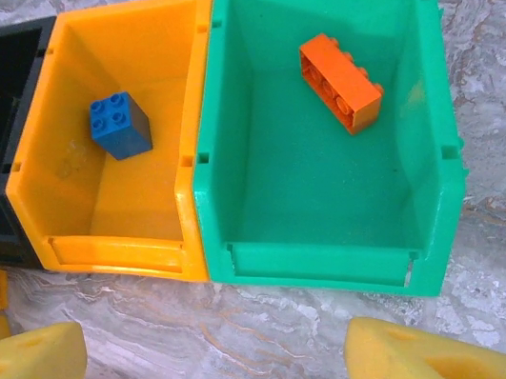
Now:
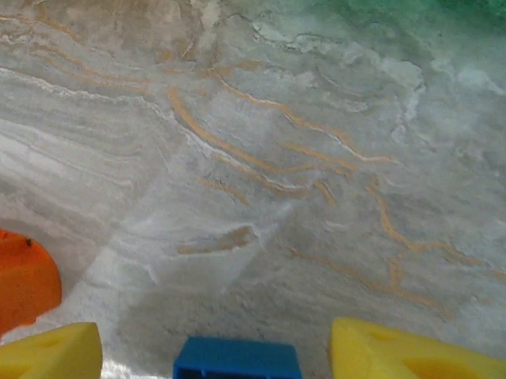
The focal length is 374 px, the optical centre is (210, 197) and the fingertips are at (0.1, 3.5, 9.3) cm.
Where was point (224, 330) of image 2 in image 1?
out of view
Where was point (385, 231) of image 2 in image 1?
out of view
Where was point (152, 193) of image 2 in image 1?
[195, 378]
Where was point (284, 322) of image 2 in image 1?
out of view
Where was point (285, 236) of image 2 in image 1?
out of view
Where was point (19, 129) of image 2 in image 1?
[130, 345]
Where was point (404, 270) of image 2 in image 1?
out of view
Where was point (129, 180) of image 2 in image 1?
[183, 371]
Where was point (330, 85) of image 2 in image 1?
[275, 319]
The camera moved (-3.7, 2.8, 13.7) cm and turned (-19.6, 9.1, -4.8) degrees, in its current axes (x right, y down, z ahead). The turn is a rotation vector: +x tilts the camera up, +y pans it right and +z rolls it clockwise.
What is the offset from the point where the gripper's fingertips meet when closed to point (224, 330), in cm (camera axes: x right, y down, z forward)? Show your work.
Match in image 1: out of view, so can't triangulate
Estimated depth: about 11.4 cm
Right of the camera = (x - centre x) * depth / focal length = (224 - 210) * 11.4 / 374 = 0.4 cm
Down from the camera = (y - centre y) * depth / focal length = (330 - 197) * 11.4 / 374 = 4.1 cm
From the fingertips = (right, down, depth) - fingertips = (0.4, 4.1, 11.4) - (0.1, 3.5, 9.3) = (0.3, 0.6, 2.1) cm
Between the fingers? no
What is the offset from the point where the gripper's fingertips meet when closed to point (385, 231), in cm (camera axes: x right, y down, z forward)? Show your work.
Match in image 1: out of view, so can't triangulate
Estimated depth: about 10.8 cm
Right of the camera = (x - centre x) * depth / focal length = (385 - 210) * 10.8 / 374 = 5.1 cm
Down from the camera = (y - centre y) * depth / focal length = (231 - 197) * 10.8 / 374 = 1.0 cm
From the fingertips = (right, down, depth) - fingertips = (5.1, 1.0, 10.8) - (0.1, 3.5, 9.3) = (5.0, -2.5, 1.5) cm
Between the fingers? no
